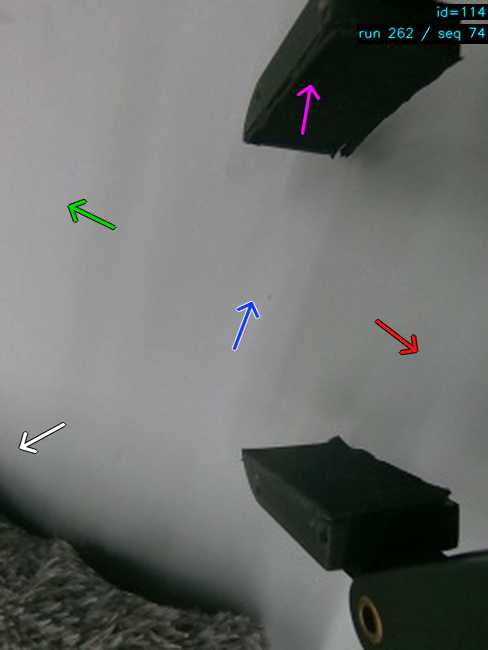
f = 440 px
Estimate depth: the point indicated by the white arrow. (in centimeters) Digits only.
16.2
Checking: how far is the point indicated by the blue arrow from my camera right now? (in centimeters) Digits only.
12.7
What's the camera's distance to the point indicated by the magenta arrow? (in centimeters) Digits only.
7.5
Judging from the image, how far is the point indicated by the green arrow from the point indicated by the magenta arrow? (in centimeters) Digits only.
10.2
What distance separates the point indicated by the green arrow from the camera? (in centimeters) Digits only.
14.9
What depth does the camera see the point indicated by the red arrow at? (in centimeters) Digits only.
10.8
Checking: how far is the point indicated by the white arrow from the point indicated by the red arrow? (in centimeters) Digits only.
14.2
